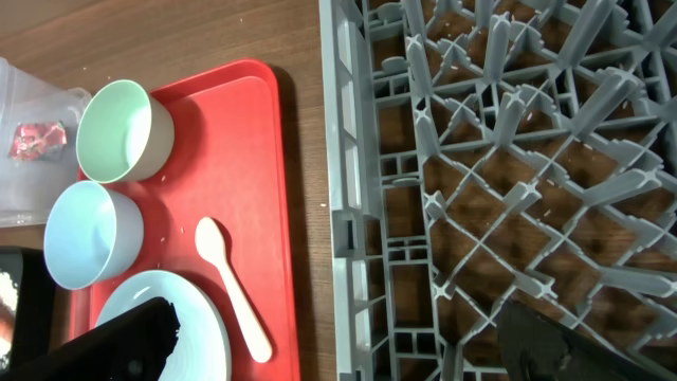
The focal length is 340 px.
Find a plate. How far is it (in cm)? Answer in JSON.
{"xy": [198, 360], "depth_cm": 33.9}
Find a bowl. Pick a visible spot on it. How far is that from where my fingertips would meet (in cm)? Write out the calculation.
Where the fingertips would meet: at (334, 315), depth ≈ 9.5 cm
Bowl: at (95, 221), depth ≈ 42.2 cm
Forward = object depth − fingertip depth = 42.2 − 9.5 = 32.7 cm
Right of the fingertips ≈ -29.7 cm
Down from the fingertips ≈ 0.5 cm
Straight-line distance = √(forward² + right² + down²) = √(32.7² + (-29.7)² + 0.5²) = 44.2 cm
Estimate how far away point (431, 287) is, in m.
0.267
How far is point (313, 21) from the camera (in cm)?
36.4
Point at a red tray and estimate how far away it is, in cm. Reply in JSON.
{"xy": [219, 180], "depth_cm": 37.2}
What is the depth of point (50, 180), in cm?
43.3
